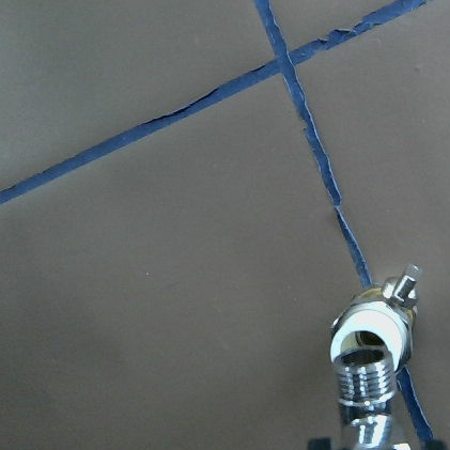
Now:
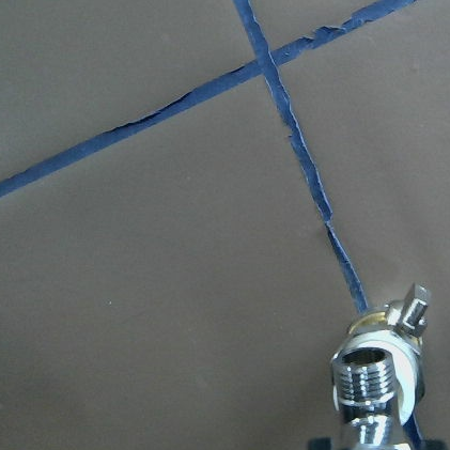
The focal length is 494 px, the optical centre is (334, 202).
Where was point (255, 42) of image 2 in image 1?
[275, 43]
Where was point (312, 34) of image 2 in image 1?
[326, 36]
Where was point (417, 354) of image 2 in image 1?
[406, 323]
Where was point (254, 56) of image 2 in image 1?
[274, 56]
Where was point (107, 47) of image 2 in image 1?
[145, 47]
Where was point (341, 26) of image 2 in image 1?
[352, 29]
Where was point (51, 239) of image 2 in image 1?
[97, 217]
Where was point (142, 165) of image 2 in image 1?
[175, 153]
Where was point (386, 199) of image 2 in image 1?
[390, 187]
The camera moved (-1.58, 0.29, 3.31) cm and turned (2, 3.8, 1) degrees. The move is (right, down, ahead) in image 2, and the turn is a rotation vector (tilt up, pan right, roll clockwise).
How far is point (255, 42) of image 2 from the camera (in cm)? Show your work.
In image 1: (275, 43)
Lens distortion: small
With the camera's turn undone = (275, 43) rotated by (-2, -3.8, -1) degrees = (240, 62)
Disparity in y = 62 - 42 = 20 px
Pixels from centre = 62 - 202 = -140 px
Depth = (focal length * move down - pixels from centre * move ahead) / disparity = (494 * 0.29 - (-140) * 3.31) / 20 = (143.26 - (-463.4)) / 20 = 606.66 / 20 = 30.3 cm
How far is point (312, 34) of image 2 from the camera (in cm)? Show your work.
In image 1: (326, 36)
Lens distortion: small
With the camera's turn undone = (326, 36) rotated by (-2, -3.8, -1) degrees = (291, 55)
Disparity in x = 291 - 312 = -21 px
Pixels from centre = 291 - 334 = -43 px
Depth = (focal length * move right - pixels from centre * move ahead) / disparity = (494 * (-1.58) - (-43) * 3.31) / (-21) = (-780.52 - (-142.33)) / (-21) = -638.19 / (-21) = 30.4 cm
